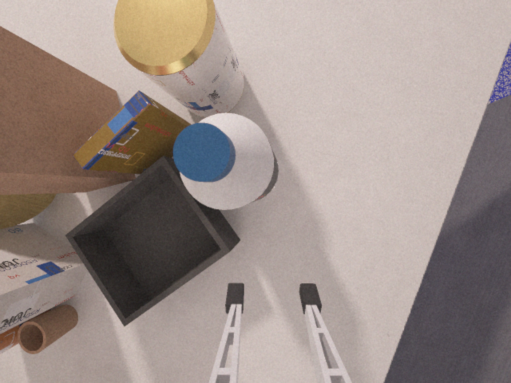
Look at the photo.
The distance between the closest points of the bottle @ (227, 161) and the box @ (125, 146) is 3.9 centimetres.
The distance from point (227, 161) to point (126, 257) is 23.0 centimetres.
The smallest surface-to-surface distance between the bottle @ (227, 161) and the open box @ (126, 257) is 1.9 centimetres.
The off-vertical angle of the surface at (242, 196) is 35°.
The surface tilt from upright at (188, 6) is 90°.
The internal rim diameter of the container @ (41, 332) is 2.9 centimetres.
